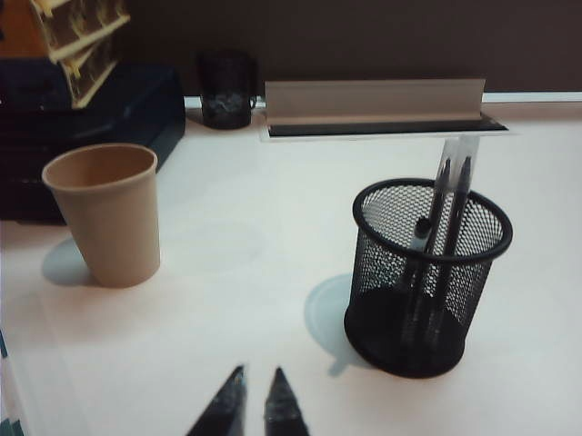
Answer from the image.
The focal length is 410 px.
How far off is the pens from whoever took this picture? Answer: 26.4 cm
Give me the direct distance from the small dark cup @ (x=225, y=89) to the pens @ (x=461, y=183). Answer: 42.9 cm
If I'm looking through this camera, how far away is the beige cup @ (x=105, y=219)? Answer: 28.6 cm
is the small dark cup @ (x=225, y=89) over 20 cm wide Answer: No
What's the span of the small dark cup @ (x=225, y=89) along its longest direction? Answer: 11.9 cm
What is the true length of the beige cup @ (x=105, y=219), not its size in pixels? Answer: 11.0 cm
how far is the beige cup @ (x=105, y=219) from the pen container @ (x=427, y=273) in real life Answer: 21.5 cm
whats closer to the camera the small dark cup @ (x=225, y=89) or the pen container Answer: The pen container
